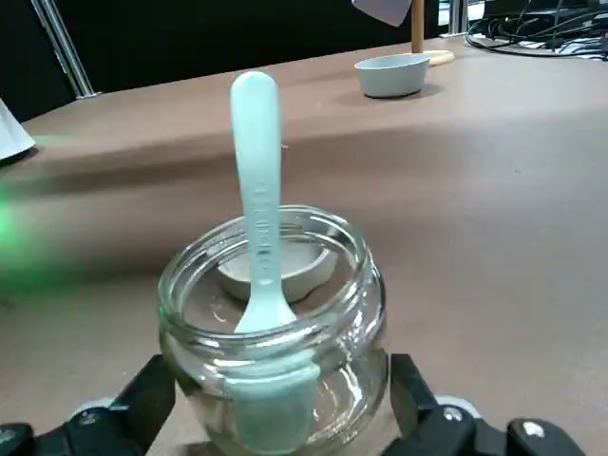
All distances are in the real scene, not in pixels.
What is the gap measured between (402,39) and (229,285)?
3.696 ft

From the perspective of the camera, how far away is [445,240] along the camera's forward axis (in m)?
0.24

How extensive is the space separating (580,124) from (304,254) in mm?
344

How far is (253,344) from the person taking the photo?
104 mm

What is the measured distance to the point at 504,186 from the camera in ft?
0.94

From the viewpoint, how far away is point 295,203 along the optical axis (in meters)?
0.32

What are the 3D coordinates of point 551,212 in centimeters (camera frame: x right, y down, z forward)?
(16.6, -1.2, 24.7)

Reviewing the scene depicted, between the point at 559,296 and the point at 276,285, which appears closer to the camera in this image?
the point at 276,285

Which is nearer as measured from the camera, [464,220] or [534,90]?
[464,220]

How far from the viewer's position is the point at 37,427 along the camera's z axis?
16.6 cm

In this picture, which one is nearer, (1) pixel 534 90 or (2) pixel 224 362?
(2) pixel 224 362

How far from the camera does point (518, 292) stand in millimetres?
191

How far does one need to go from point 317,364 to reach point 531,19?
100.7 centimetres

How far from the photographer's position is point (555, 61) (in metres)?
0.62

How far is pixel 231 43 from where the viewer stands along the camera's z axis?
109.9 cm

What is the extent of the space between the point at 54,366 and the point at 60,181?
0.35m

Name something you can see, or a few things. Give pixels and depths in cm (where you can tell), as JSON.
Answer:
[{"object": "glass jar", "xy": [275, 351]}, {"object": "spoon", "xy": [257, 190], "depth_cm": 13.3}]

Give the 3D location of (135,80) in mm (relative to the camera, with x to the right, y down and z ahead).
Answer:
(-534, -470, 1149)
